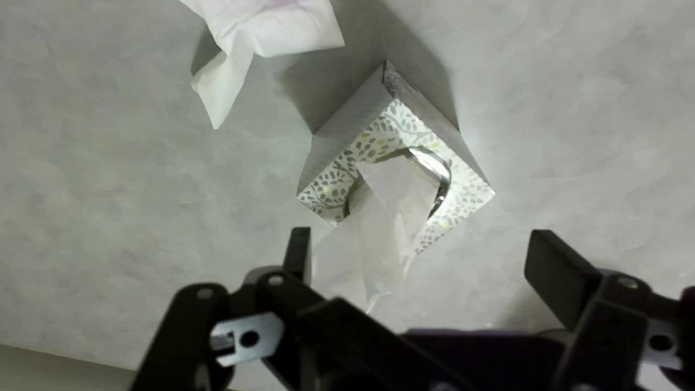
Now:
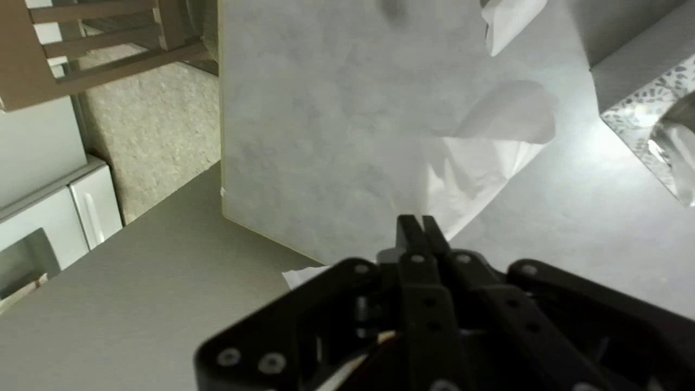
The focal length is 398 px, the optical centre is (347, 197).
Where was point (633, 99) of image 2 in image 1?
[318, 181]
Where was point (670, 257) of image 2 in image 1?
[426, 294]
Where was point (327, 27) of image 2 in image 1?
[21, 99]
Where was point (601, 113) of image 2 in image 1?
[298, 195]
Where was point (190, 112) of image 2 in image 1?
out of view
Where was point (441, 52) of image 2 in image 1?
[166, 124]
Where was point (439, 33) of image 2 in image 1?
[158, 104]
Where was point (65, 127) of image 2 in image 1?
out of view
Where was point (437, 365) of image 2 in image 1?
on the gripper
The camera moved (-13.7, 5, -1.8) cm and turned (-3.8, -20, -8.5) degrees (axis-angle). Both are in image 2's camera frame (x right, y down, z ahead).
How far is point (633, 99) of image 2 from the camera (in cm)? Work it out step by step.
Same point in image 1: (318, 181)
Lens distortion: small
Corrected for the turn = (318, 181) rotated by (3.8, 20, 8.5) degrees = (465, 160)
Parallax in x = 465 - 633 = -168 px
Pixels from centre = 465 - 347 = 118 px
Depth = (focal length · move right - pixels from centre · move ahead) / parallax = (398 · (-13.7) - 118 · (-1.8)) / (-168) = (-5452.6 - (-212.4)) / (-168) = -5240.2 / (-168) = 31.2 cm
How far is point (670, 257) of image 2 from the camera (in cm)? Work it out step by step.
Same point in image 1: (426, 294)
Lens distortion: small
Corrected for the turn = (426, 294) rotated by (3.8, 20, 8.5) degrees = (569, 301)
Parallax in x = 569 - 670 = -101 px
Pixels from centre = 569 - 347 = 222 px
Depth = (focal length · move right - pixels from centre · move ahead) / parallax = (398 · (-13.7) - 222 · (-1.8)) / (-101) = (-5452.6 - (-399.6)) / (-101) = -5053 / (-101) = 50.0 cm
